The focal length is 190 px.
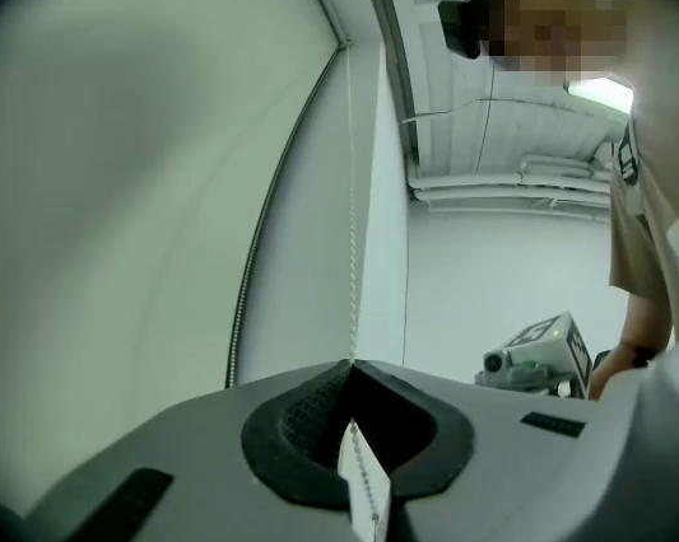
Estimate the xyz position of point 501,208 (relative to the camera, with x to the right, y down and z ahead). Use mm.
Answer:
(1702, -673, 1601)

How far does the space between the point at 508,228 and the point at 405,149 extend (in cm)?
135.1

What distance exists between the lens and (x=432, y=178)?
1.520 m

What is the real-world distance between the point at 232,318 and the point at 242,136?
0.328m

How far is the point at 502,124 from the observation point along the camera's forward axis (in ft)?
3.504

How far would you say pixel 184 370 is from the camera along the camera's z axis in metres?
0.210

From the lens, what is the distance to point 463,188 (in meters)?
1.513

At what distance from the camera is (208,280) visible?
0.260 metres

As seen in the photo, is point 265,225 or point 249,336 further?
point 265,225

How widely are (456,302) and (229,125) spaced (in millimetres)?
1888

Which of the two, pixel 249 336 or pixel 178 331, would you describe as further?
pixel 249 336

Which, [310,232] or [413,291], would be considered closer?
[310,232]

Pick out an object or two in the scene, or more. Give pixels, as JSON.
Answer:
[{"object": "pale roller blind", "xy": [108, 173]}]

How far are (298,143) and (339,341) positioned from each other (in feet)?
1.453

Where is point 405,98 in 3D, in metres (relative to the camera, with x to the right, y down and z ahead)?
(0.498, -1.358, 1.155)

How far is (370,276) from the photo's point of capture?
0.898 feet

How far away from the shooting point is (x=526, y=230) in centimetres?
148.2

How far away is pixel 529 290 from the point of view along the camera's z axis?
133.6 centimetres
